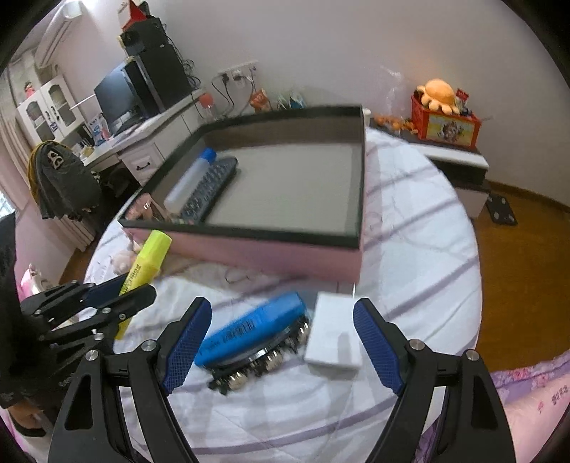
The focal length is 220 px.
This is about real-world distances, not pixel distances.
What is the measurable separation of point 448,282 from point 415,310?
0.042 metres

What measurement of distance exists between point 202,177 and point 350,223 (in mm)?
206

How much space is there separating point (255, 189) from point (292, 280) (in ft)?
0.436

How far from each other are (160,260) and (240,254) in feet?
0.221

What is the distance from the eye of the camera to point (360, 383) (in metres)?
0.121

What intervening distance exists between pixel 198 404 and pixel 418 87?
1228 mm

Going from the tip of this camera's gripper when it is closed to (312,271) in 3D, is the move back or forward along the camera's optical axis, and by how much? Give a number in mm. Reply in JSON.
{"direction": "forward", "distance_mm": 39}

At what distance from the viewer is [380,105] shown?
855mm

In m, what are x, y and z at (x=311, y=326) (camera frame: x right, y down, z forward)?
(0.021, 0.059, 0.148)

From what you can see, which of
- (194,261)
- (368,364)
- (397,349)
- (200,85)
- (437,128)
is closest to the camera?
(397,349)

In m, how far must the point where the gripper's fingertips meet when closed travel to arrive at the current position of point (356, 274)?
0.061

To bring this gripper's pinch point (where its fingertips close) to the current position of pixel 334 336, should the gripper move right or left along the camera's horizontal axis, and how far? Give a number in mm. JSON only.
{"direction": "right", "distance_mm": 33}

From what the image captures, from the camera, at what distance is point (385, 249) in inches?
6.98

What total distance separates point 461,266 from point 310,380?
0.523 ft

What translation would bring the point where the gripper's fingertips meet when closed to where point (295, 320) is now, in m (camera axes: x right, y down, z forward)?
(0.009, 0.019, 0.023)

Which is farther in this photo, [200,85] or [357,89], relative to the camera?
[200,85]

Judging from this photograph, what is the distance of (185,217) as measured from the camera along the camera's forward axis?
0.246 meters

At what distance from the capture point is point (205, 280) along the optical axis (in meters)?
0.205

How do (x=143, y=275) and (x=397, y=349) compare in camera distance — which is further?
(x=143, y=275)

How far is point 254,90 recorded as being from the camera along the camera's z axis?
0.965m

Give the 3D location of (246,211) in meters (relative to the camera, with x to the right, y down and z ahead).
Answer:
(-0.039, -0.037, 0.244)

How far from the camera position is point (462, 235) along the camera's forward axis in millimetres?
163

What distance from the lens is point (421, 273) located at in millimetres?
154

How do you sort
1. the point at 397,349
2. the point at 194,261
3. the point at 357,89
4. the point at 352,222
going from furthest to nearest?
the point at 357,89 > the point at 194,261 > the point at 352,222 > the point at 397,349

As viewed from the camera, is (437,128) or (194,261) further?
(437,128)

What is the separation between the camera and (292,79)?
34.65 inches

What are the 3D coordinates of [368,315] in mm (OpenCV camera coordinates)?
(41, 33, 94)
